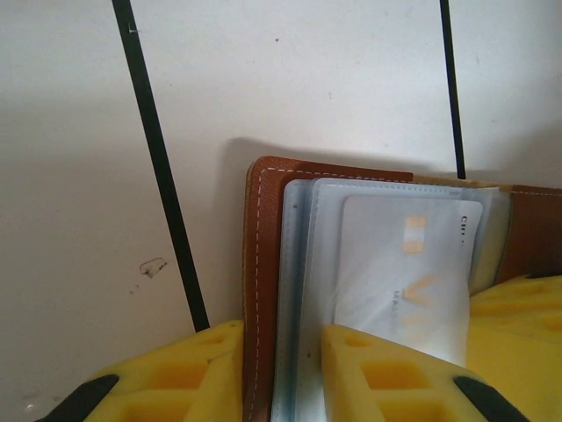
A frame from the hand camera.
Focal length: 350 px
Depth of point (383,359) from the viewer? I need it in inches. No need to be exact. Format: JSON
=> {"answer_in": 3}
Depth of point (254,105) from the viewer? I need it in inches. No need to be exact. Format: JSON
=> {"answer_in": 4}
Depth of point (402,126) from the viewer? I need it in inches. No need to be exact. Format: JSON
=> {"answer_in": 4}
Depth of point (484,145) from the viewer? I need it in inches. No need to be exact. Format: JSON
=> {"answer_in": 5}
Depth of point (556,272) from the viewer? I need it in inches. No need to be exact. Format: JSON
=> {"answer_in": 5}
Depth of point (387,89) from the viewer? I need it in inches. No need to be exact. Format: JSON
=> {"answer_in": 4}
